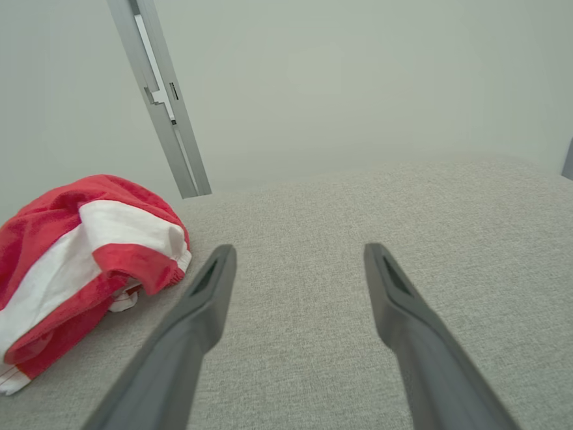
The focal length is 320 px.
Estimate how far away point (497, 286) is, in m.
0.241
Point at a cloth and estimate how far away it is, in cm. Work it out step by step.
Location: (97, 236)
Endpoints: (19, 213), (95, 325)
Span in the image = sqrt((95 - 19)^2 + (325 - 213)^2) = 135 px
Physical span ≈ 10.0 cm
Depth = focal length * physical span / span in the image = 320 * 10.0 / 135 = 23.7 cm
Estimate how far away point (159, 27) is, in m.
0.613
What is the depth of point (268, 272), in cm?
29.0
